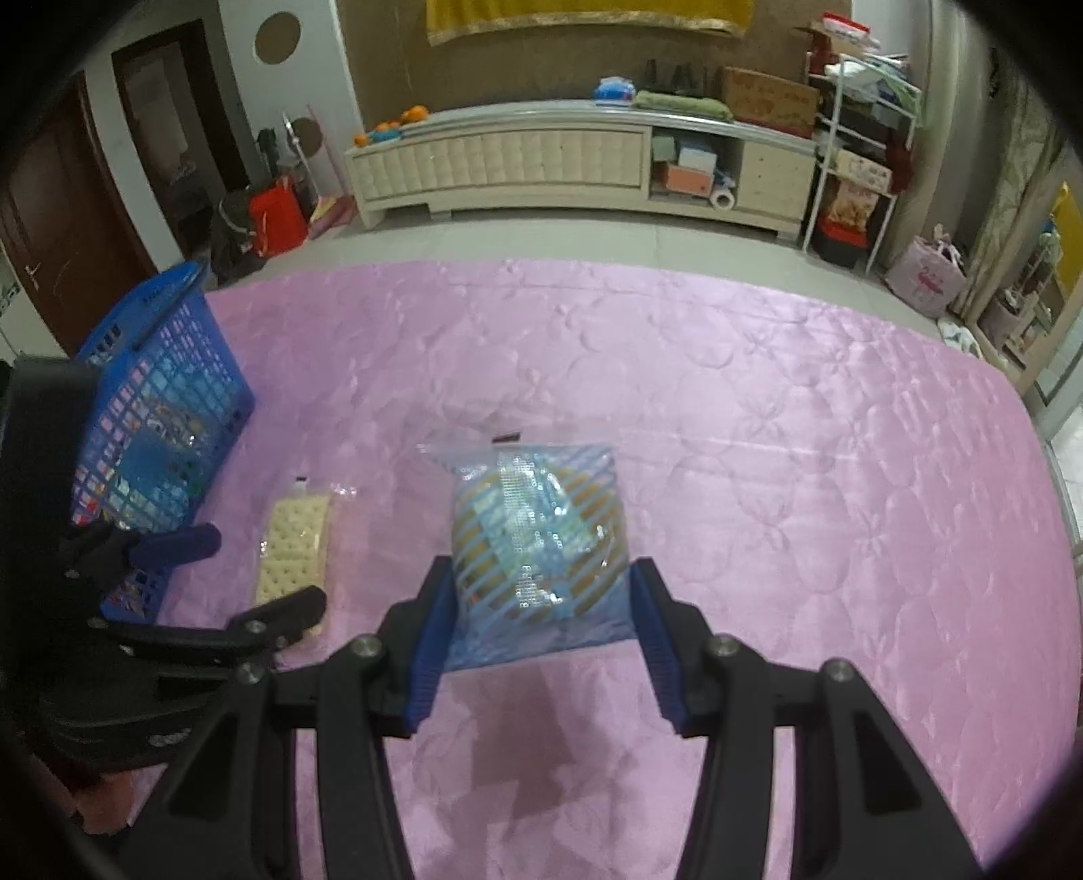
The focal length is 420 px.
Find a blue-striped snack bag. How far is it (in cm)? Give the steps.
Pixel: (537, 534)
Edge pixels: (452, 558), (627, 542)
Size in the image = √((627 - 452)² + (558 - 542)²) = 176 px
Actual size ≈ 5.5 cm
Depth = focal length × actual size / size in the image = 420 × 5.5 / 176 = 13.1 cm
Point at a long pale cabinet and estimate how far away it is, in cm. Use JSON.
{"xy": [541, 162], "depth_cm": 113.2}
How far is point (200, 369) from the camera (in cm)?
20.6
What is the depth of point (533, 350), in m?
0.278
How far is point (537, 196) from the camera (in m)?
1.243
